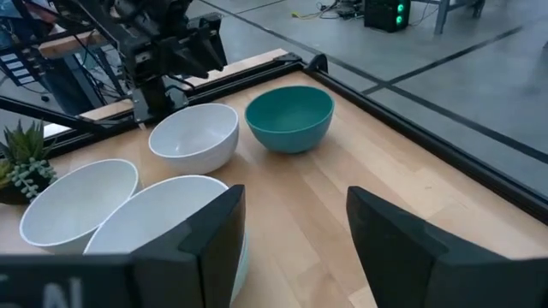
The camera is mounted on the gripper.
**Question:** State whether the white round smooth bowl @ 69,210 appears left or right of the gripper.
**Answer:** Left

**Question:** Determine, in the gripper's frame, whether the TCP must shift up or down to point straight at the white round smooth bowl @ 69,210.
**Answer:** Down

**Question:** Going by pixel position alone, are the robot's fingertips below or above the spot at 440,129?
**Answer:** Below

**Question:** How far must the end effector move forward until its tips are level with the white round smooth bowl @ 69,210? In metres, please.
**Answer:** About 0.249m

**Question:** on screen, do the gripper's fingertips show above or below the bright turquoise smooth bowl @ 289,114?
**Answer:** Below

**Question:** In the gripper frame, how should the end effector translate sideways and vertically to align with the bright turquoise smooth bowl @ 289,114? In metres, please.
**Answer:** 0.021m right, 0.061m down

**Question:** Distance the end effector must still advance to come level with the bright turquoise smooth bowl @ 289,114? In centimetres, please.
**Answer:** About 43.5cm

